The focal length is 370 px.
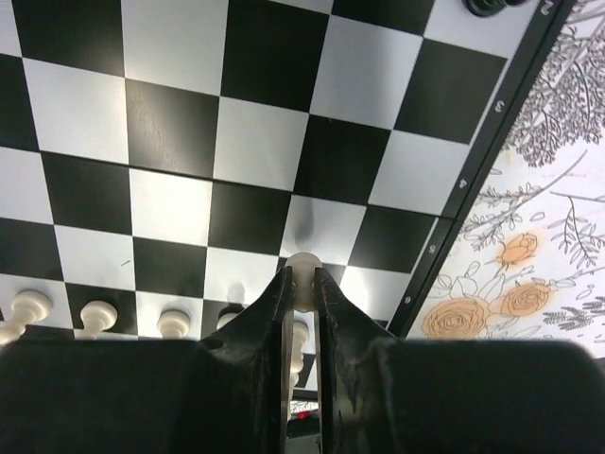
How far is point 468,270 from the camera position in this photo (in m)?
0.198

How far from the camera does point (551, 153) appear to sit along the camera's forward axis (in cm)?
16.3

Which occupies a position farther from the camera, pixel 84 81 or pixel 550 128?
pixel 550 128

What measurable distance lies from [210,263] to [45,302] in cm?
8.1

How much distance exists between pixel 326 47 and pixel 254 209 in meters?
0.066

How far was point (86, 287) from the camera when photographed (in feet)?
0.561

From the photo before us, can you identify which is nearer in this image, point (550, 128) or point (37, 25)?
point (37, 25)

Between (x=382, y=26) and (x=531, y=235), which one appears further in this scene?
(x=531, y=235)

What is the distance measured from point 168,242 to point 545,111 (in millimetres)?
168

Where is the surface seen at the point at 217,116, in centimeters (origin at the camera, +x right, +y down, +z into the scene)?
(-3.1, -4.0, 13.1)

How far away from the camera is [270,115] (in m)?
0.132

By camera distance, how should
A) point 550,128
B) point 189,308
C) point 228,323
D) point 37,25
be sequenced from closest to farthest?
1. point 228,323
2. point 37,25
3. point 550,128
4. point 189,308

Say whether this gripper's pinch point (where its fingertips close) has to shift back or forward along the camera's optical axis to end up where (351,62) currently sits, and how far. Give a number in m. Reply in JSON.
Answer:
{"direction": "back", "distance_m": 0.026}

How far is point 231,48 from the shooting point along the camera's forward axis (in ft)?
0.392

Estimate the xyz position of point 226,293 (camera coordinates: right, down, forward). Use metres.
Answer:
(-0.038, 0.030, 0.177)

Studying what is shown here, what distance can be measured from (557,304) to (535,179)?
0.091 m

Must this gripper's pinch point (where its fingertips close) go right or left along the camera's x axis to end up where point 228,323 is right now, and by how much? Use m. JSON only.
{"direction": "left", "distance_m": 0.017}

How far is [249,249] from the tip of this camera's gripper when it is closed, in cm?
3.0

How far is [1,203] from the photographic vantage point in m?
0.146

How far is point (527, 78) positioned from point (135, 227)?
6.32 inches

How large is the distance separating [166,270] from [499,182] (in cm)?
15.8

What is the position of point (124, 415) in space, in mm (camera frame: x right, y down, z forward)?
(-15, 15, 30)

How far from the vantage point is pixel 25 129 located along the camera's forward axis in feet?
0.427

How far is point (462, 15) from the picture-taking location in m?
0.118

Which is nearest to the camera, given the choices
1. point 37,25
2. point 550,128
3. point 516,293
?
point 37,25

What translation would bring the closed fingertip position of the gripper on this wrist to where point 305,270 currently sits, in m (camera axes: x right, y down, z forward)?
(0.002, -0.003, 0.003)

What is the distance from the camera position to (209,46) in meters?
0.119
